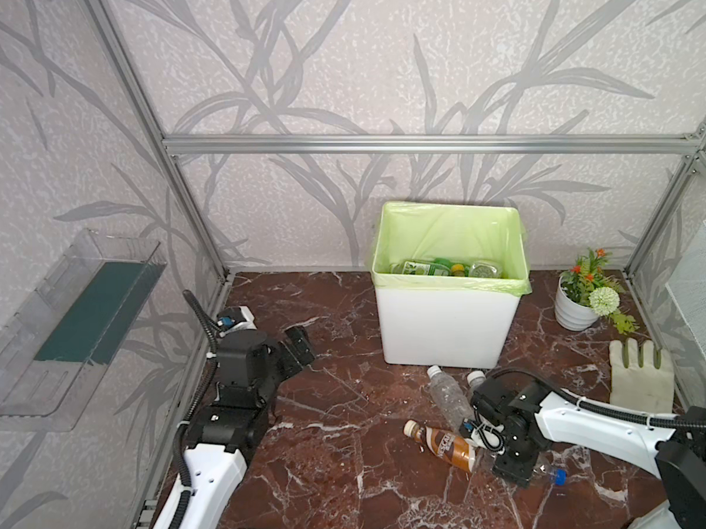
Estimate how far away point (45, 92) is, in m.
0.688
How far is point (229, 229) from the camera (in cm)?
116.9
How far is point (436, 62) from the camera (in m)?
0.868
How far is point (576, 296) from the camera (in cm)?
105.6
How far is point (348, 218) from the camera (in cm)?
115.1
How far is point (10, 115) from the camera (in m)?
0.625
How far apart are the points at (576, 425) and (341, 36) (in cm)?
80.5
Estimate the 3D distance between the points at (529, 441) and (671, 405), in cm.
47.3
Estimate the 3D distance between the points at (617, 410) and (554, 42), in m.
0.710
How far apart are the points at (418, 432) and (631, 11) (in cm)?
90.4
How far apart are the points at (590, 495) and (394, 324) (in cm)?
51.3
